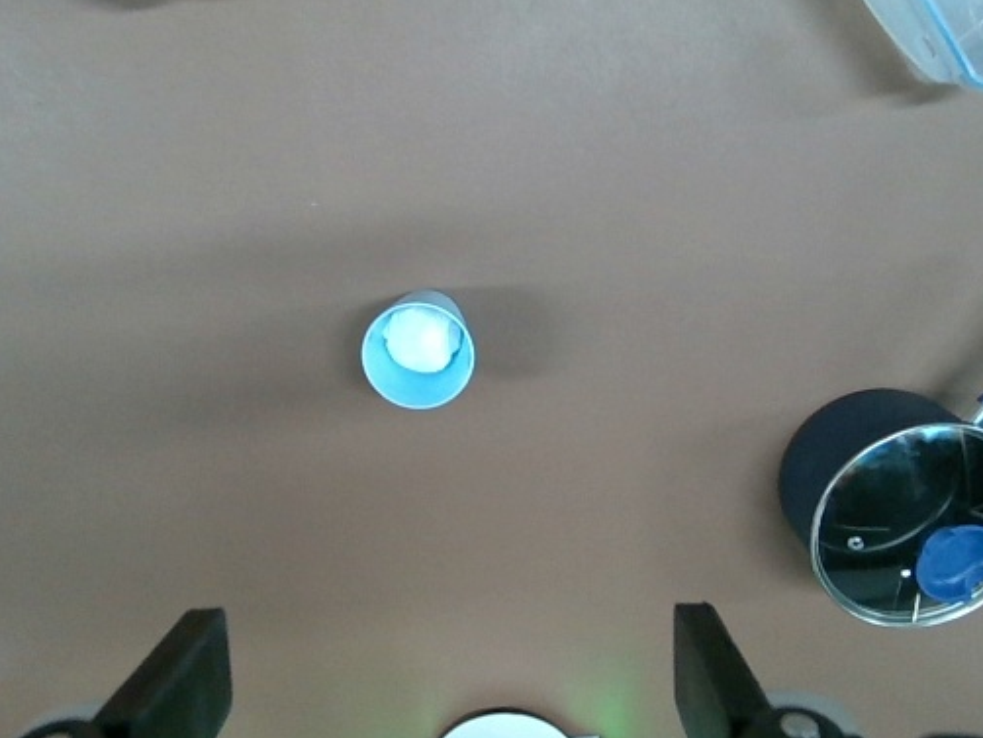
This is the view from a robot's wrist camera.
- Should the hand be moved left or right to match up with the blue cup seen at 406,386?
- left
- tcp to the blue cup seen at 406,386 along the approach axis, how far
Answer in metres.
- Approximately 0.408 metres.
